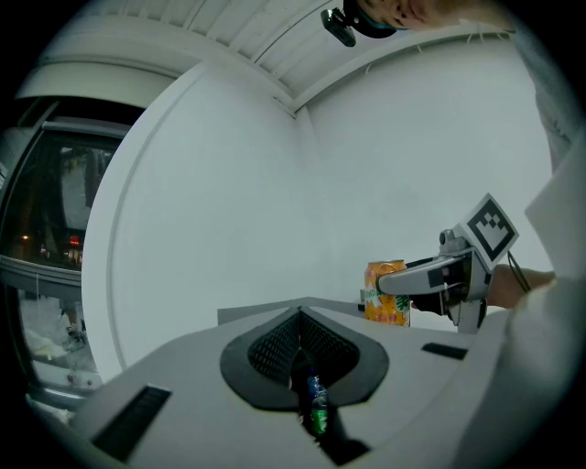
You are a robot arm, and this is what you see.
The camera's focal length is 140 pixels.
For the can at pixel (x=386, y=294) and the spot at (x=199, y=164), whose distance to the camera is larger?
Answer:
The spot at (x=199, y=164)
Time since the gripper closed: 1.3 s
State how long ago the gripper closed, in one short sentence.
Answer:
The gripper closed 1.3 s ago.
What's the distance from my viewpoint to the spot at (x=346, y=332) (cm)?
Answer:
~6.3 centimeters
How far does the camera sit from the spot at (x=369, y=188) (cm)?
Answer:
~72.3 centimeters
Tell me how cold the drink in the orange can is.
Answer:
I can't tell the drink's temperature from a photo.
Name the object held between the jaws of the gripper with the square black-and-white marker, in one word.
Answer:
Can
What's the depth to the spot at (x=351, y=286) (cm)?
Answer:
~71.9 centimeters
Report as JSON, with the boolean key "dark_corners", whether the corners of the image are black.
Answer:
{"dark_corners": true}
